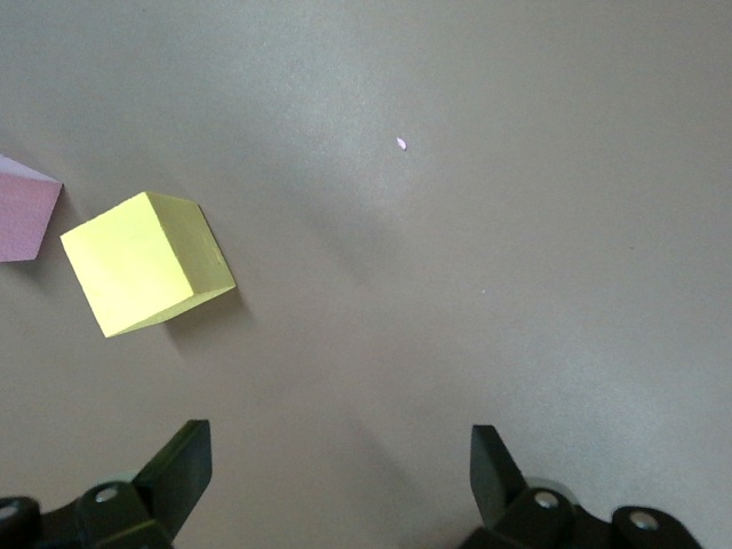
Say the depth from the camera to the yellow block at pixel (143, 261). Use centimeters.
24.3
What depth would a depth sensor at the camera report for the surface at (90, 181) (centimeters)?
30.3
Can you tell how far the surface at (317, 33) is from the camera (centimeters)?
28.0
